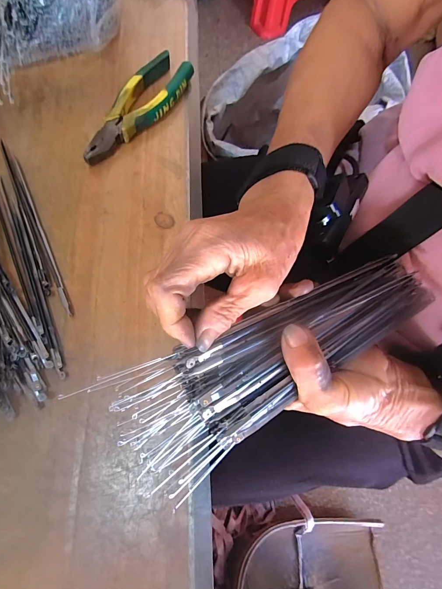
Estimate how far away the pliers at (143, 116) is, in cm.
32.6
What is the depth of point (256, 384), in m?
0.203
